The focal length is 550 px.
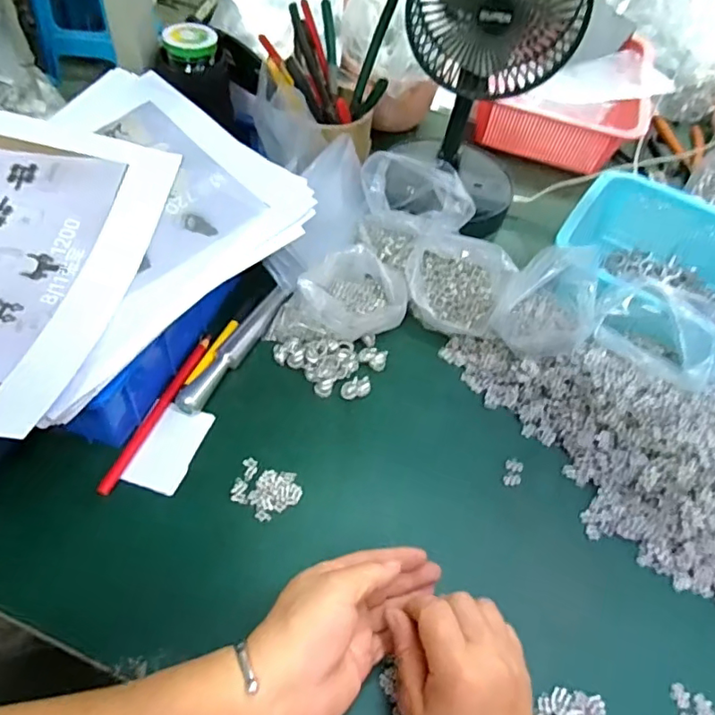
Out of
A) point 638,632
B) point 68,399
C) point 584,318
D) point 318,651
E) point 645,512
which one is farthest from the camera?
point 584,318

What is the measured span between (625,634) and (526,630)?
72 millimetres

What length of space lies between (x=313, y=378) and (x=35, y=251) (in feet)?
0.79

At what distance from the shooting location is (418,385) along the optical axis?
50.0cm

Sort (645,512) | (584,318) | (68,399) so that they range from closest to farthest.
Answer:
1. (68,399)
2. (645,512)
3. (584,318)

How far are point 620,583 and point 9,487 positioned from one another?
1.511ft

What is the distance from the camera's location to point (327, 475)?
1.414 feet

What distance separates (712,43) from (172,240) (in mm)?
876

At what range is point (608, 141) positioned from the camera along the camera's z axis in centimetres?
69.3

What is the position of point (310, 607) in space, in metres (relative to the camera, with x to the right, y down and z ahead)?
(-0.026, 0.136, 0.287)

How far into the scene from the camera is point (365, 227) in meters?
0.59

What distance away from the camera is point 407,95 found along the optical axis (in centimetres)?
69.3

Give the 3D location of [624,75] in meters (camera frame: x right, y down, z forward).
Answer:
(0.351, -0.371, 0.756)

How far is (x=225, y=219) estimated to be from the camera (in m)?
0.46

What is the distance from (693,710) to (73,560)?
0.43 m

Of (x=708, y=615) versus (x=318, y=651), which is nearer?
(x=318, y=651)

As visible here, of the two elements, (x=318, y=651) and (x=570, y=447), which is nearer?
(x=318, y=651)

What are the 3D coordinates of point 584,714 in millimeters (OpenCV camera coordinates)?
(144, 230, 344)

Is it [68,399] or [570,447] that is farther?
[570,447]

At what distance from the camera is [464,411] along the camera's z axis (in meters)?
0.49

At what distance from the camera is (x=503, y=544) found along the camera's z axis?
16.41 inches

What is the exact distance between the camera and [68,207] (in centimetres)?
43.1

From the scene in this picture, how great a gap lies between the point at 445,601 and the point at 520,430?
19.9 cm
